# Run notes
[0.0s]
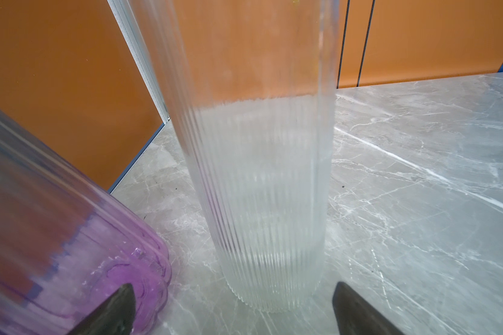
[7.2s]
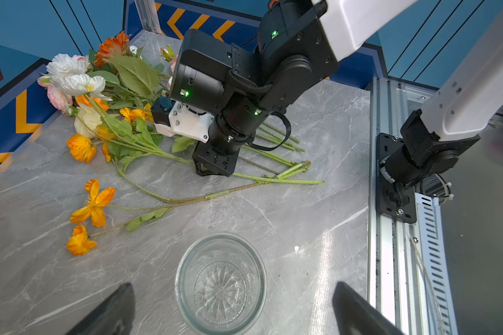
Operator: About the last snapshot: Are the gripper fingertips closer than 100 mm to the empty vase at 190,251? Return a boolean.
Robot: true
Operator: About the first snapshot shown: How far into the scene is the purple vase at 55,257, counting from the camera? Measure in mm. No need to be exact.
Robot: approx. 108 mm
